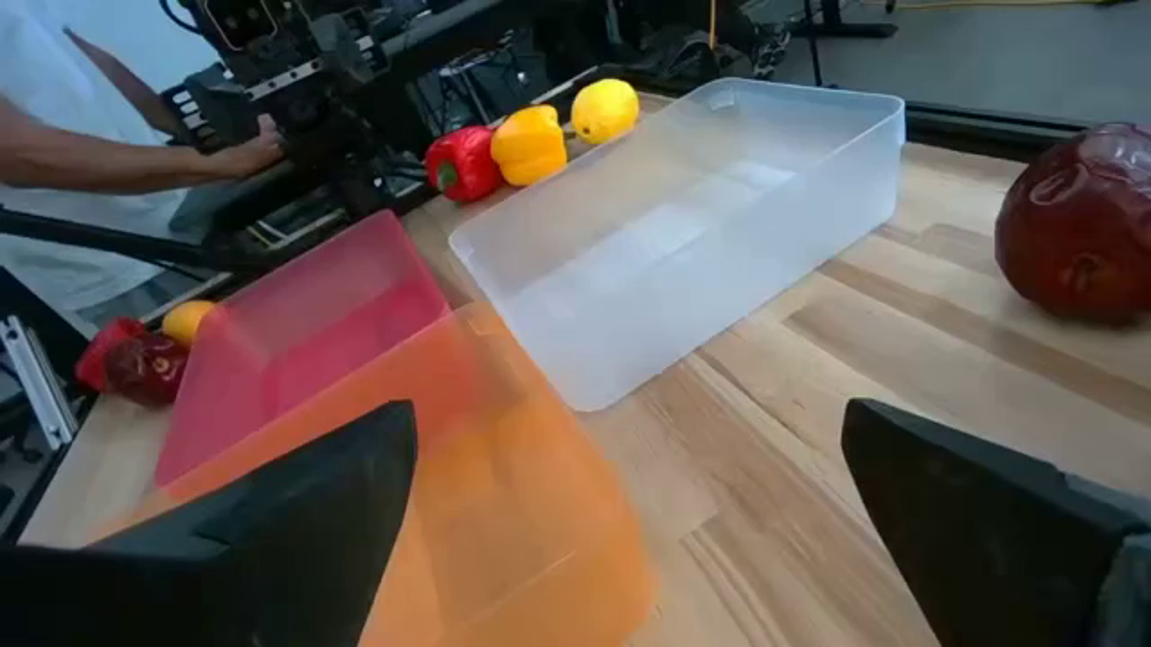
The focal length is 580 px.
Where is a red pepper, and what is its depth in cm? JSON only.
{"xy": [461, 168], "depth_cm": 62.4}
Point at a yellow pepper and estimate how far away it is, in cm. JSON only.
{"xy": [529, 151], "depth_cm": 59.1}
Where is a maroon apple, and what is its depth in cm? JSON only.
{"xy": [1072, 227], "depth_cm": 22.7}
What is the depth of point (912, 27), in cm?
283.3
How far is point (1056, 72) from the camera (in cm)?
202.5
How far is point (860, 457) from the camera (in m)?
0.101
